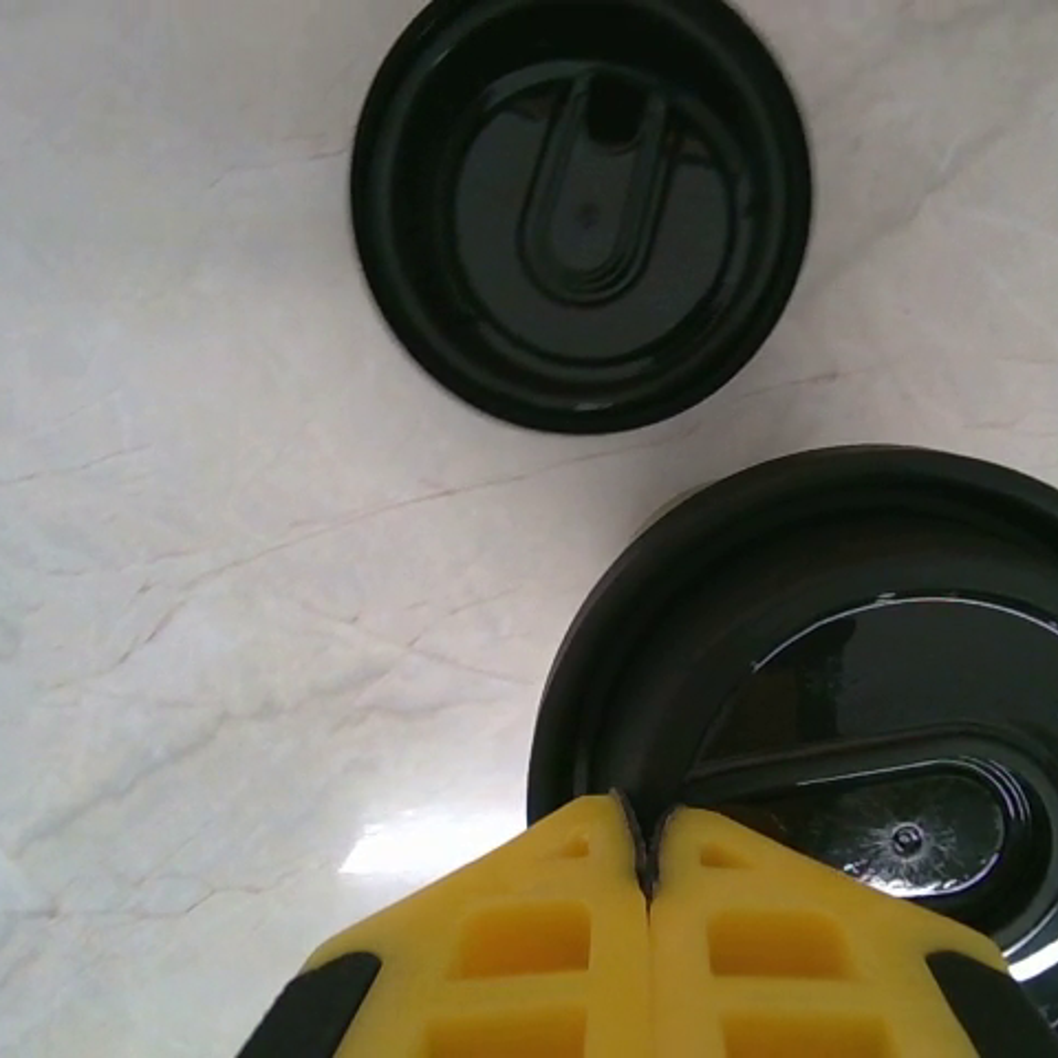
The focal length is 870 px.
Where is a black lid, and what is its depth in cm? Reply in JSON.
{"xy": [583, 170], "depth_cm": 17.9}
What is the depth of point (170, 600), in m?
0.207
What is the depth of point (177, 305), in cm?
19.6
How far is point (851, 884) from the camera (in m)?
0.074
